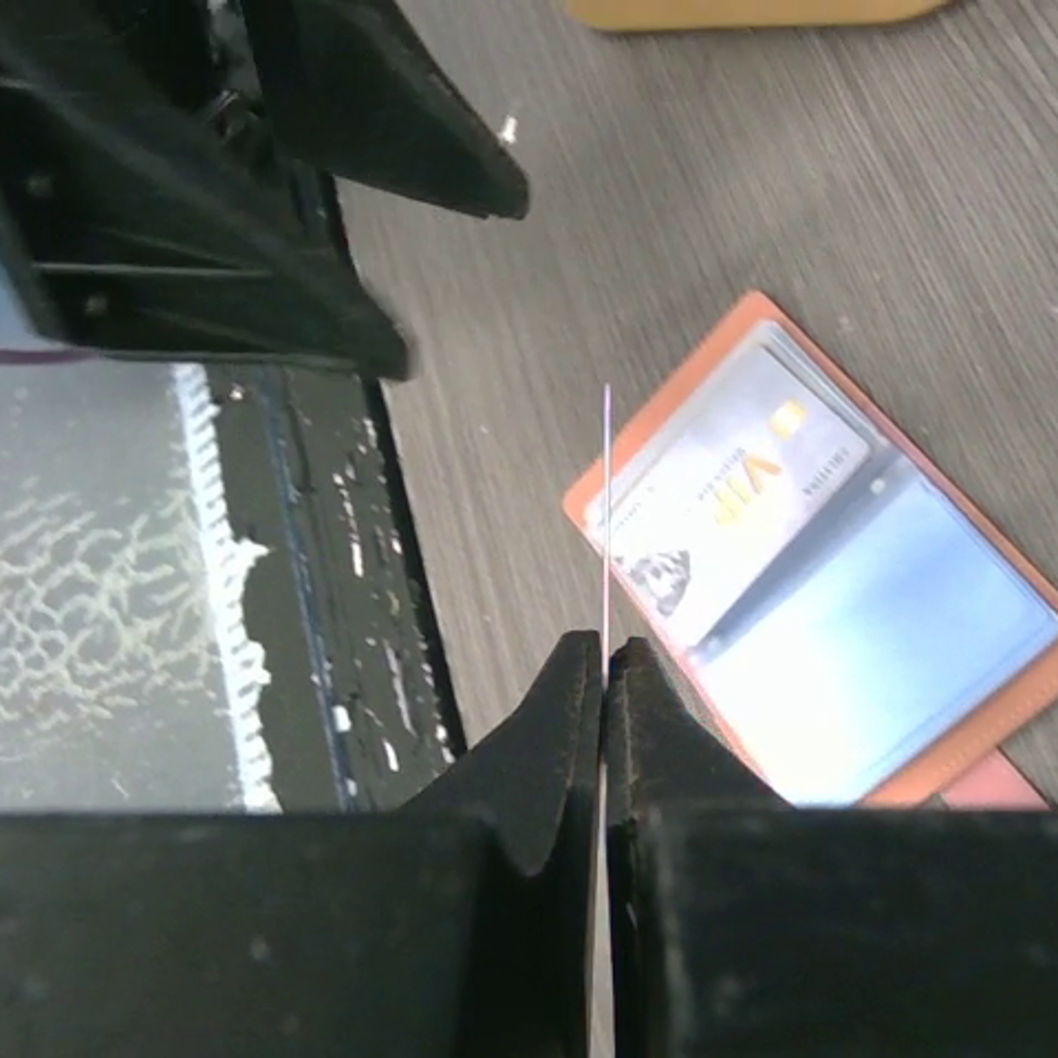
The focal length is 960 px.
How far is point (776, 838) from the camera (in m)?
0.033
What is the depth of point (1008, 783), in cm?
26.1
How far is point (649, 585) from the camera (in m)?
0.318
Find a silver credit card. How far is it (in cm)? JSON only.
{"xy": [752, 452], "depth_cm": 30.4}
